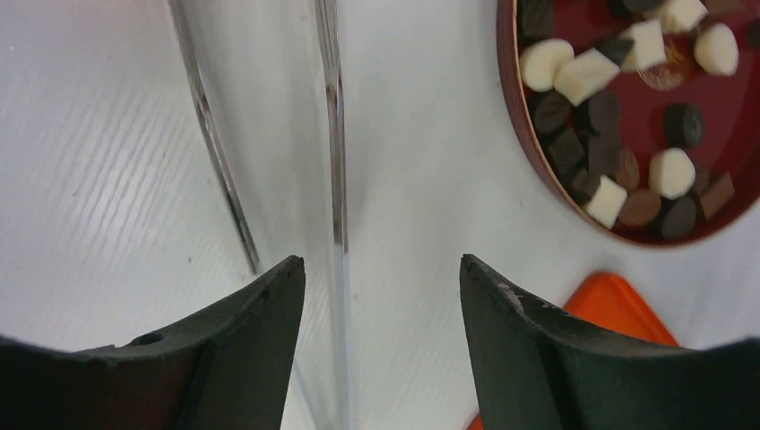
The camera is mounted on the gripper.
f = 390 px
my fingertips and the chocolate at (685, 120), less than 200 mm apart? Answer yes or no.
No.

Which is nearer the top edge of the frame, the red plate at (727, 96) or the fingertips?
The red plate at (727, 96).

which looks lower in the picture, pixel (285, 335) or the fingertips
Pixel (285, 335).

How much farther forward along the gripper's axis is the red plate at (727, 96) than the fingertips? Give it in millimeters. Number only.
188

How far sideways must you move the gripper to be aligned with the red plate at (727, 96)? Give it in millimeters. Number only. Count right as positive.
+277

